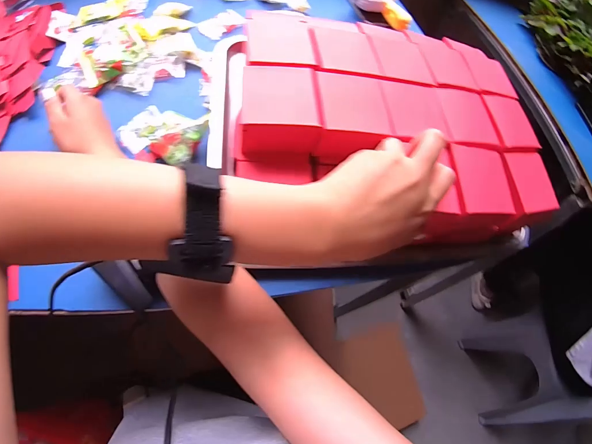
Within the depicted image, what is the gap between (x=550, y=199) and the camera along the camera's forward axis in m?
0.32

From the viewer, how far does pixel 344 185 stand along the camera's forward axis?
0.22m

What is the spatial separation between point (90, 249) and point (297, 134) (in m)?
0.20

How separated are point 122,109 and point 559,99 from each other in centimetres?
79.7

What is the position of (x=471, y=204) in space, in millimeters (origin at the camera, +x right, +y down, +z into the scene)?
(160, -12, 294)

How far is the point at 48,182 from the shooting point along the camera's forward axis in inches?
5.58

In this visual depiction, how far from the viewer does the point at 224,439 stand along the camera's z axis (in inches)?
9.61

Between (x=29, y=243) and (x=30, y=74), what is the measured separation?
356 millimetres

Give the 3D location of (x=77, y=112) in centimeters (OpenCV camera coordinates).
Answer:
(-21.2, -10.6, 28.8)

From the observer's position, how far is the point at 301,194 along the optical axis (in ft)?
0.69

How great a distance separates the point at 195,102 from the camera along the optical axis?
38.9 centimetres

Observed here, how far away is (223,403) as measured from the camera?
1.271ft

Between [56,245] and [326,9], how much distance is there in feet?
1.77

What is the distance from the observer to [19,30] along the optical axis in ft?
1.18

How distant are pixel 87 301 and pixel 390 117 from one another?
0.33 metres

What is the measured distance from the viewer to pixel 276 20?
0.33 meters

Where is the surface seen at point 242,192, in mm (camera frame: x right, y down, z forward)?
(-30, -16, 194)
